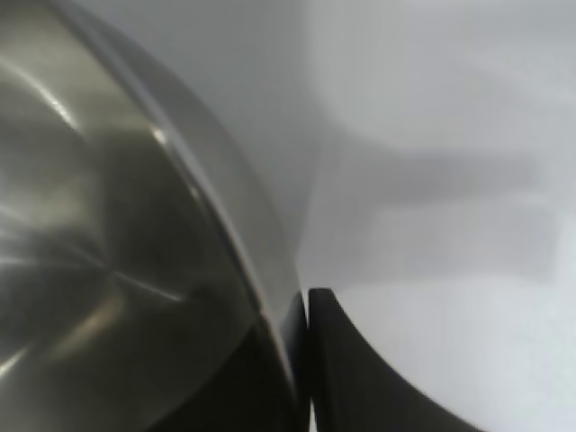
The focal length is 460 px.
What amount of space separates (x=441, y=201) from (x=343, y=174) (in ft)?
0.111

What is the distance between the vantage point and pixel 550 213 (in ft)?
0.477

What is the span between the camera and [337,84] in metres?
0.158

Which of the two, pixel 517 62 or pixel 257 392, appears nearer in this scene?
pixel 257 392

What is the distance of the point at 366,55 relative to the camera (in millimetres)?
154

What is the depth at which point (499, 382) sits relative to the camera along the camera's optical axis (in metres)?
0.157

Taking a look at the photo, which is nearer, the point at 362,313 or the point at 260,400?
the point at 260,400

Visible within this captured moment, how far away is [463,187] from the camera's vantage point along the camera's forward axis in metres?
0.152

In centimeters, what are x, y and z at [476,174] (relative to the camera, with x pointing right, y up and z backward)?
(6.0, 1.0, -15.0)

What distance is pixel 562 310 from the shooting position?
14.8 centimetres

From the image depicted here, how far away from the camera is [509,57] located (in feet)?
0.468

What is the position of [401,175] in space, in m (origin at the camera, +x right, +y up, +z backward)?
(0.038, 0.011, -0.157)

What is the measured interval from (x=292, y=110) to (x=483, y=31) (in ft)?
0.215

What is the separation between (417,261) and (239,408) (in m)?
0.104

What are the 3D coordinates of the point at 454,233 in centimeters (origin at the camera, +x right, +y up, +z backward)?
(5.5, -0.9, -15.4)

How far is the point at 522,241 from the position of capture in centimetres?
14.9

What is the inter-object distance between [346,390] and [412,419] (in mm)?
12

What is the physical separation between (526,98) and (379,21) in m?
0.052

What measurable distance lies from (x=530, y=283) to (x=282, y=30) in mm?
118

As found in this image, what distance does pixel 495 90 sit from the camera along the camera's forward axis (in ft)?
0.476

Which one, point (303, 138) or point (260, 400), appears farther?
point (303, 138)
